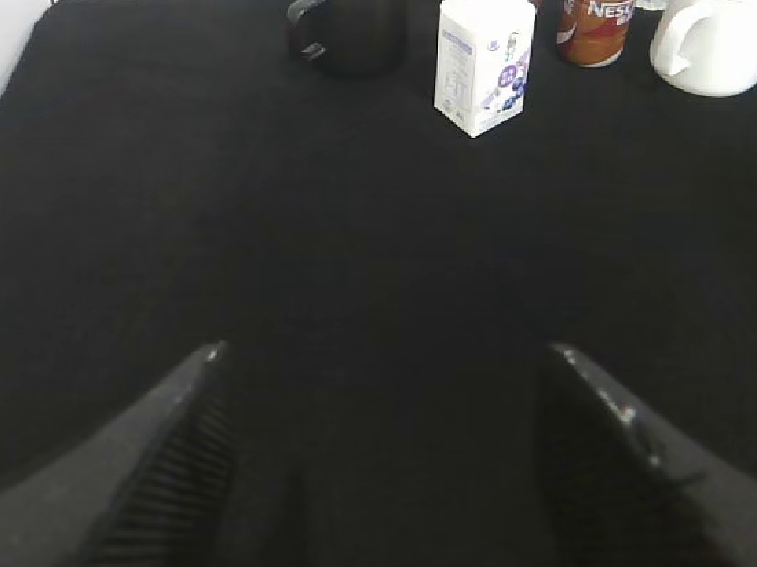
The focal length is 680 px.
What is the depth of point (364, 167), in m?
0.494
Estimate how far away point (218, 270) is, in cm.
43.0
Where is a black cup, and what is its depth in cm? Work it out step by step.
Location: (347, 26)
Edges: (289, 7), (405, 7)
Size in the image = 405 − 289 = 116 px
True size ≈ 9.2 cm
Depth = focal length × true size / size in the image = 680 × 9.2 / 116 = 53.9 cm
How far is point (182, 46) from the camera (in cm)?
60.5
